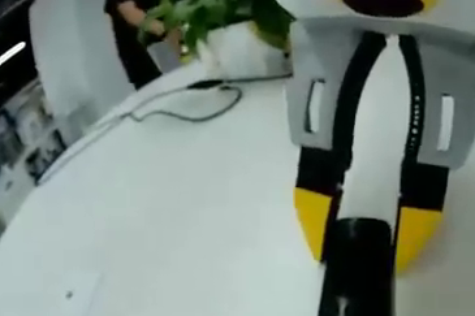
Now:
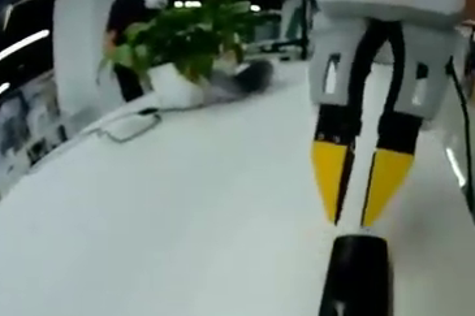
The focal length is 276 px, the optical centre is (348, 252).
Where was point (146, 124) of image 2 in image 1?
[219, 97]
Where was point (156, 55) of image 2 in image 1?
[239, 6]
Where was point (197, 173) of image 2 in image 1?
hidden
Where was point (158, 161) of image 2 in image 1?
hidden
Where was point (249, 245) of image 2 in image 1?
out of view
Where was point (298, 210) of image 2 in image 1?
out of view
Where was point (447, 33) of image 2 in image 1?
moved
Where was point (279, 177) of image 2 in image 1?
out of view
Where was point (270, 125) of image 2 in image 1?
hidden
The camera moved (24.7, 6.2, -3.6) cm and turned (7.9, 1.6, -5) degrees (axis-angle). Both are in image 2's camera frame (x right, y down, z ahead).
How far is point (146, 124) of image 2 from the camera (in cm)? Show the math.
In image 1: (219, 97)
Lens distortion: too large to triangulate
Depth ≈ 45.3 cm
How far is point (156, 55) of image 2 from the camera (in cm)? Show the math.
In image 1: (239, 6)
Lens distortion: too large to triangulate
Depth ≈ 35.7 cm
